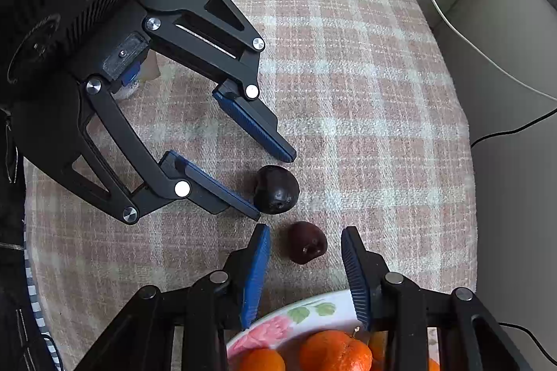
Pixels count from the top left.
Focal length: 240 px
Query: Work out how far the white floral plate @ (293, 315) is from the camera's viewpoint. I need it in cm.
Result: Roughly 10.5cm from the viewpoint.
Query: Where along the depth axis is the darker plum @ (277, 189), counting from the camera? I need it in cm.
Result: Approximately 12.5cm.
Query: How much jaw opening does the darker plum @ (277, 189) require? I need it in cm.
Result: My estimate is 2.4cm.
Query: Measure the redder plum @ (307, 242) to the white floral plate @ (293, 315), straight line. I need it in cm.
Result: Around 4.0cm, point to point.
